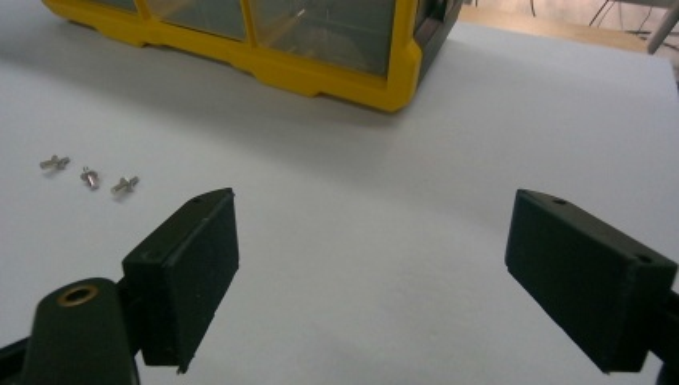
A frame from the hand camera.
The distance between the lens and the point at 212,138 is 25.0 centimeters.
Of the point at 463,95 and the point at 305,239, the one nearer the lens is the point at 305,239.
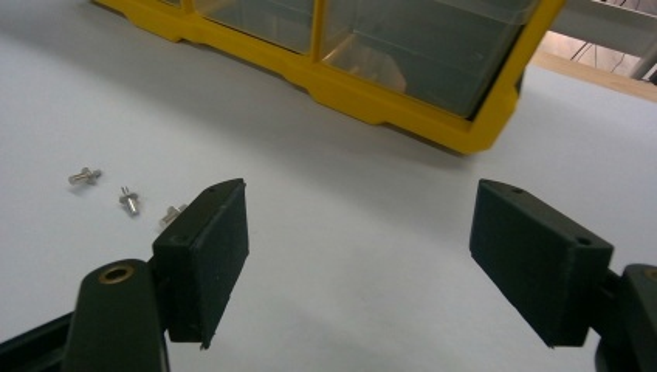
The distance between the lens and the point at 533,279 is 7.8 centimeters.
Of the point at 67,59 and the point at 234,318, the one nearer the lens is the point at 234,318.
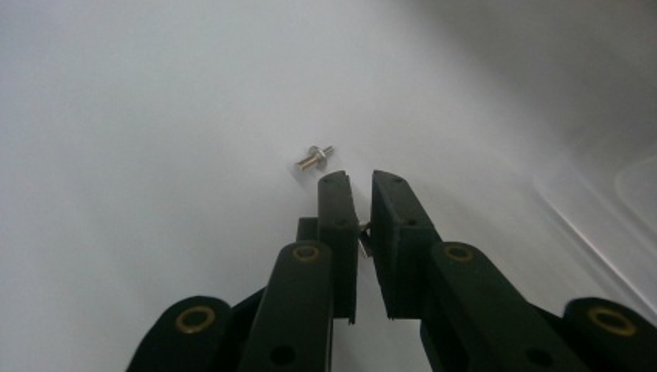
The distance between the lens and the point at 383,152 is 12.7 centimeters.
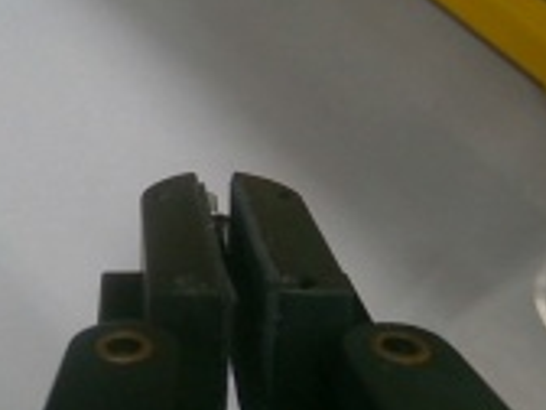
The distance between the lens and the point at 388,294 is 20.0 centimeters.
